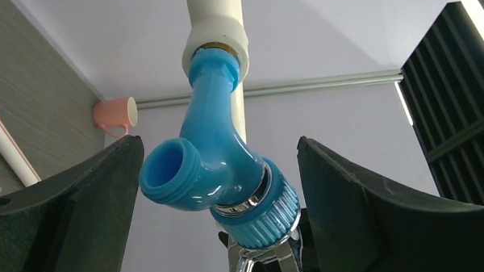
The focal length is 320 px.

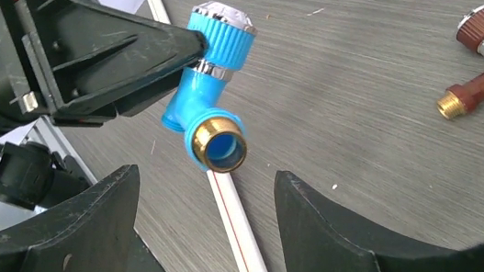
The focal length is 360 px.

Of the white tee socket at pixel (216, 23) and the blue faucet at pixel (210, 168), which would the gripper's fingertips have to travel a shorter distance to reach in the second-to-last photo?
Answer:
blue faucet
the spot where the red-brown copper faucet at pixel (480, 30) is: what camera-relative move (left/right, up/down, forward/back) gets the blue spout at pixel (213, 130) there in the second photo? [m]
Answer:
right 0.229, up 0.088, forward 0.149
